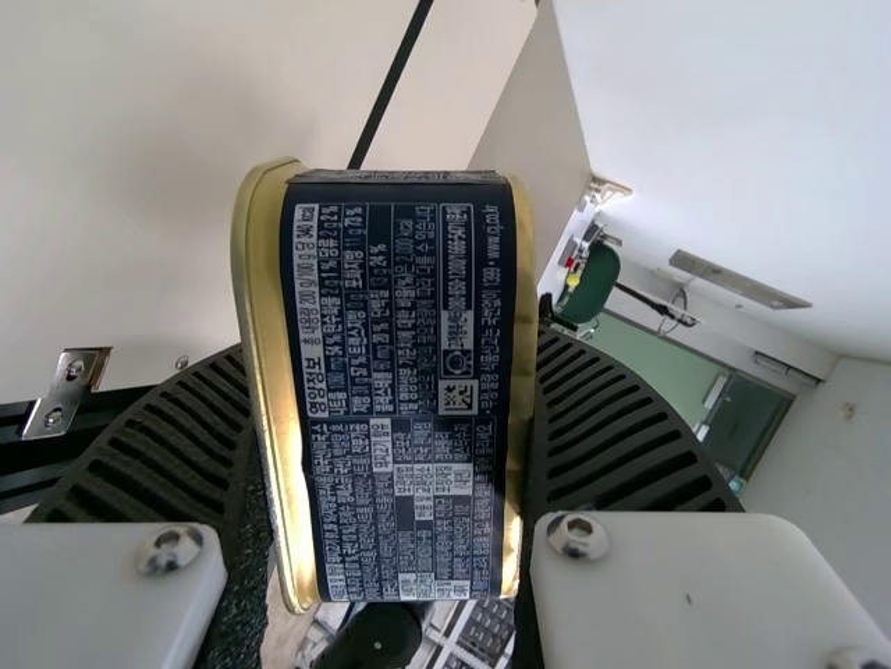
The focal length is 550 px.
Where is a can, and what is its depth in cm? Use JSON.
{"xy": [397, 377], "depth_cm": 9.4}
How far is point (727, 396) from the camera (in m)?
4.94
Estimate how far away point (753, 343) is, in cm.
461.4
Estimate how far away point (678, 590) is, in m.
0.06
